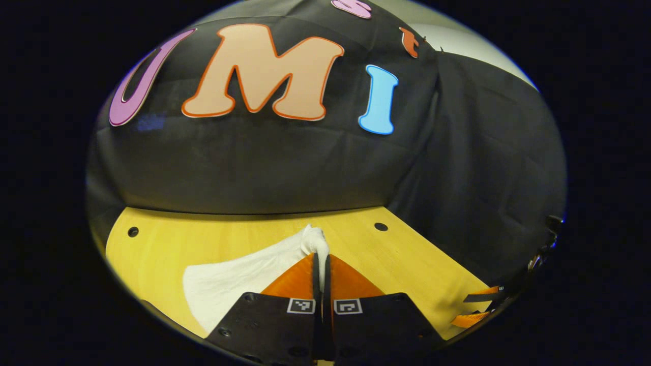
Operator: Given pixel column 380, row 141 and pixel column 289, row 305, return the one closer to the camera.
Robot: pixel column 289, row 305
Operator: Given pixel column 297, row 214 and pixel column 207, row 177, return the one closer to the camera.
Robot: pixel column 207, row 177
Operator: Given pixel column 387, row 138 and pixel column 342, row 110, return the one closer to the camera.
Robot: pixel column 342, row 110
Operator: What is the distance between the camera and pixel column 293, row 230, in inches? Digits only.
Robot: 17.3
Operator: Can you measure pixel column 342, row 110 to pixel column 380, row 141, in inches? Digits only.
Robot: 7.6
